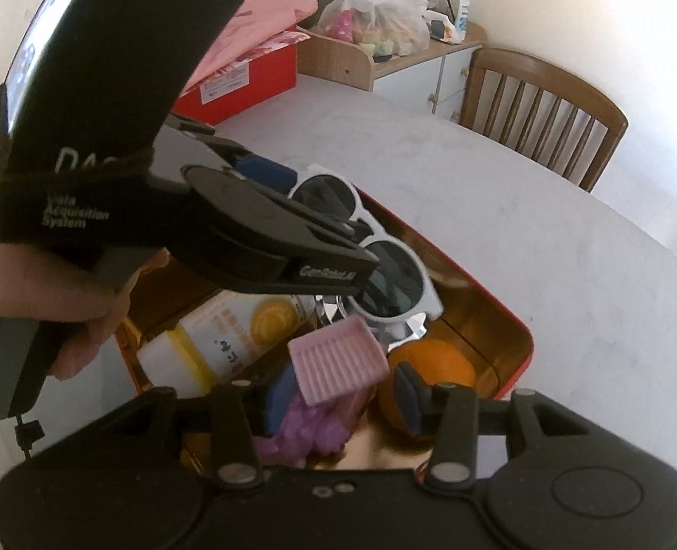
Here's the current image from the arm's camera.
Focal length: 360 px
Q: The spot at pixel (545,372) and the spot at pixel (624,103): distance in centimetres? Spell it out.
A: Ninety-two centimetres.
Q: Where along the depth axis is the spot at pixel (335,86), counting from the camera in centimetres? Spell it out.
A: Fifty-one centimetres.
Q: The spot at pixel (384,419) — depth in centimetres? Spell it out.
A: Twenty centimetres.
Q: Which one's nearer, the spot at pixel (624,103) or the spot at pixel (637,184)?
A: The spot at pixel (624,103).
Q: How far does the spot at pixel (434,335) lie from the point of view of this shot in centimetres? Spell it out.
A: Twenty-three centimetres.
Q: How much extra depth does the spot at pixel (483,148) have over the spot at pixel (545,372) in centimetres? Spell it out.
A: Eighteen centimetres.
